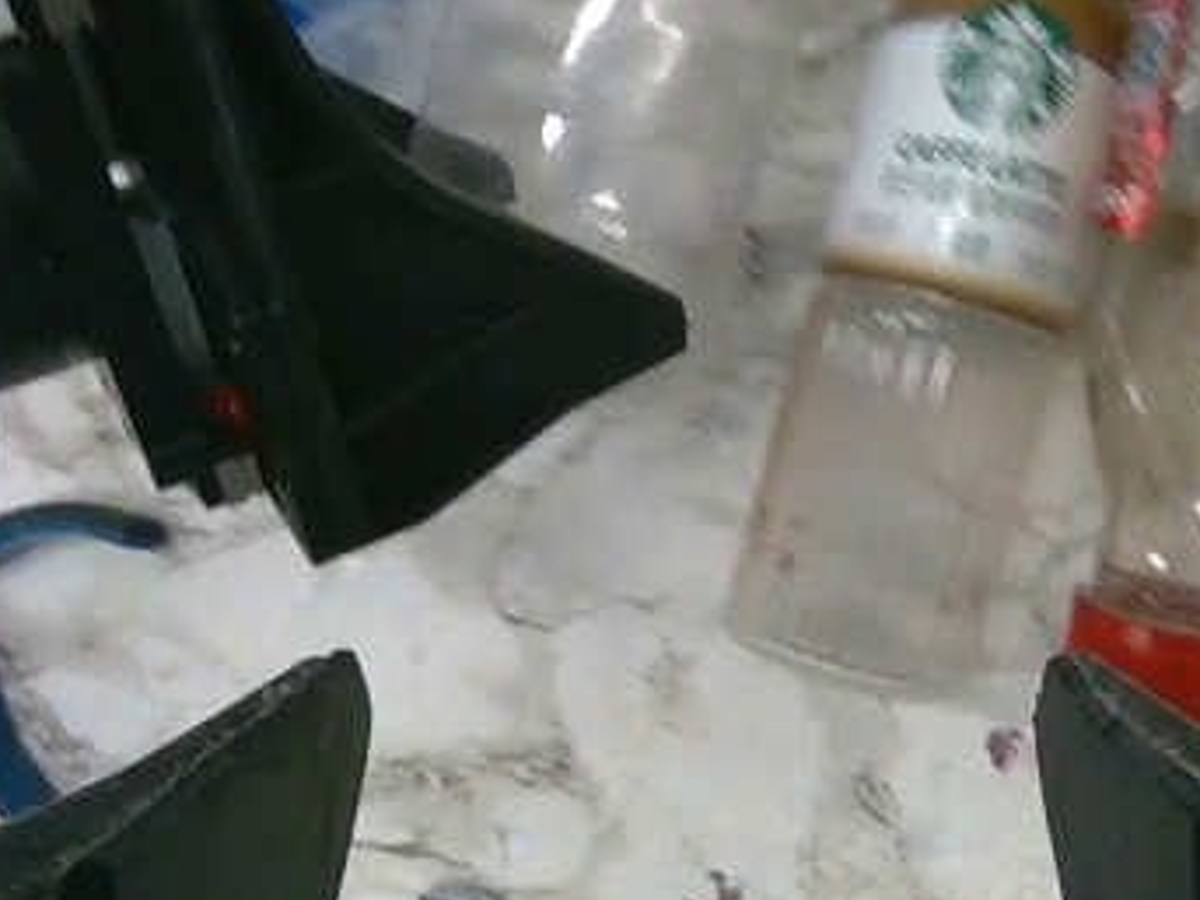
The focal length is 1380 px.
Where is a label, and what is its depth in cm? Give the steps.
Pixel: (984, 127)
Opposite edges: (949, 290), (1024, 2)
Span in the image = √((1024 - 949)² + (290 - 2)²) = 298 px
Real span ≈ 5.5 cm
Distance = focal length · real span / span in the image = 1380 · 5.5 / 298 = 25.5 cm
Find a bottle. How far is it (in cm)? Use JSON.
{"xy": [960, 250], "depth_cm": 25.4}
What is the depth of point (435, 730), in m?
0.377
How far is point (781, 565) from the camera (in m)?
0.268
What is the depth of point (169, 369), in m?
0.218
